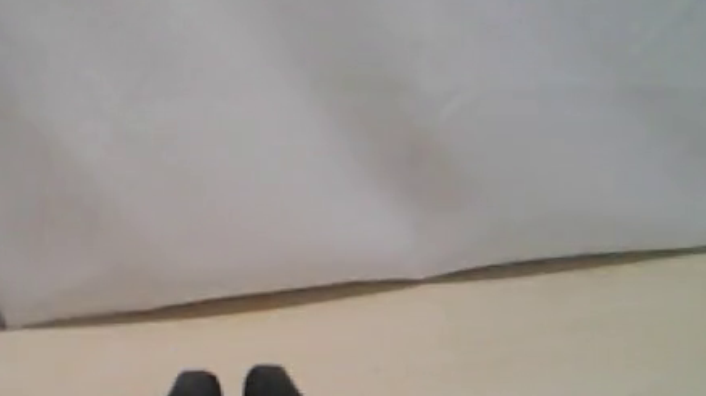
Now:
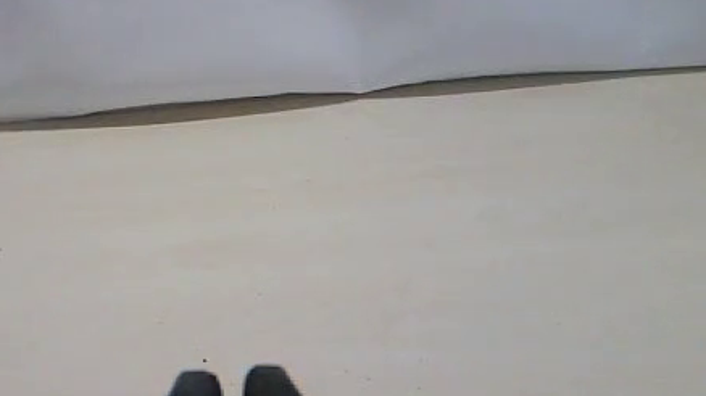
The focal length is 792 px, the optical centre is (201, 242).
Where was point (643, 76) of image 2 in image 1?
[702, 253]
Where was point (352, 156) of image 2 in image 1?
[416, 343]
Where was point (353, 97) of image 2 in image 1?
[415, 283]
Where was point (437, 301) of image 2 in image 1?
out of view
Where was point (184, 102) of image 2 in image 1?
[249, 293]
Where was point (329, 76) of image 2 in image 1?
[387, 265]
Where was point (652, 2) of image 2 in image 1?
[698, 185]
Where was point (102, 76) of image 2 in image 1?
[171, 272]
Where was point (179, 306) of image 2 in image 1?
out of view
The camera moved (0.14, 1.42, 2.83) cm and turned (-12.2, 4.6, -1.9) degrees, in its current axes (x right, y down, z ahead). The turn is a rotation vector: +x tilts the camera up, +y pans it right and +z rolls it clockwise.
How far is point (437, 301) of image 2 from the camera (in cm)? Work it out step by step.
In image 1: out of view, so can't triangulate
Depth by eye ~ 43.9 cm
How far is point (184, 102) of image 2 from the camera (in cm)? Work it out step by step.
In image 1: (249, 293)
Lens distortion: small
Corrected for the turn = (249, 293) rotated by (12.2, -4.6, 1.9) degrees = (186, 124)
Parallax in y = 124 - 102 = 22 px
Pixels from centre = 124 - 242 = -118 px
Depth = (focal length * move down - pixels from centre * move ahead) / parallax = (792 * 1.42 - (-118) * 2.83) / 22 = (1124.64 - (-333.94)) / 22 = 1458.58 / 22 = 66.3 cm
